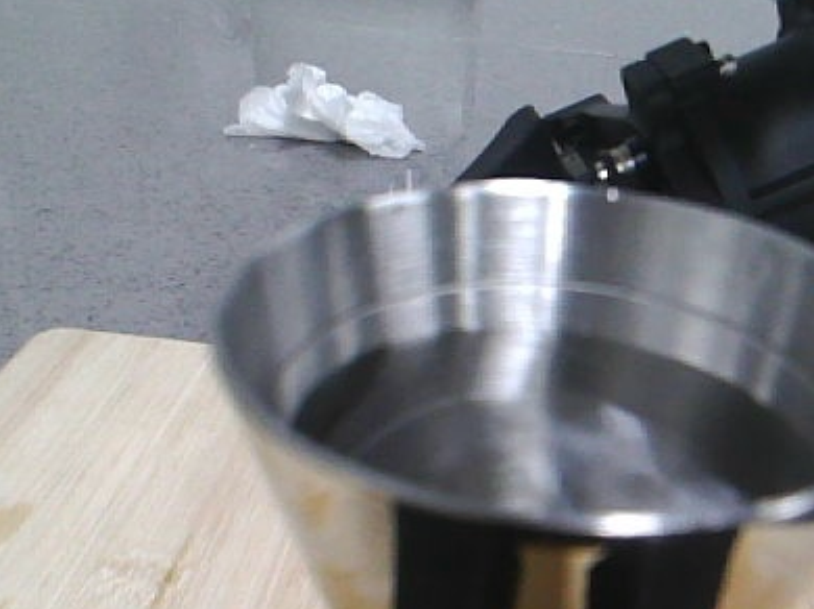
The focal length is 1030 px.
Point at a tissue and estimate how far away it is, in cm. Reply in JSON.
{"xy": [305, 107], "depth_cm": 49.0}
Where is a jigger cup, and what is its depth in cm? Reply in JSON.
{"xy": [570, 424], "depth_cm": 9.2}
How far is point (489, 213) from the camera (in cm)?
8.6
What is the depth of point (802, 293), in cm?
8.0
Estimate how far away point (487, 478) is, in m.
0.091
